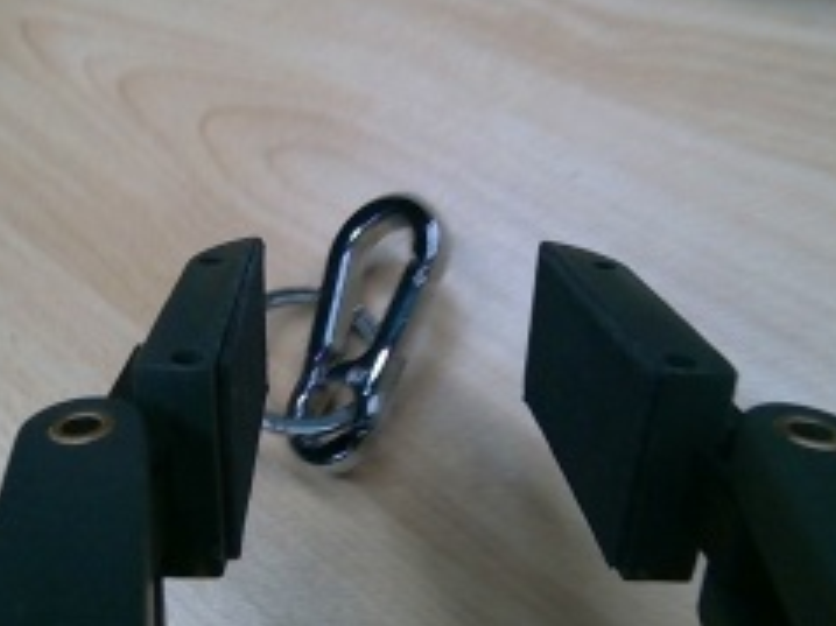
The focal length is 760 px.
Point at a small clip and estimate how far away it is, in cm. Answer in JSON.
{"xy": [337, 407], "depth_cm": 12.1}
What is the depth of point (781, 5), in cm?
15.3
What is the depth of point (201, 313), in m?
0.09
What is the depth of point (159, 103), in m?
0.18
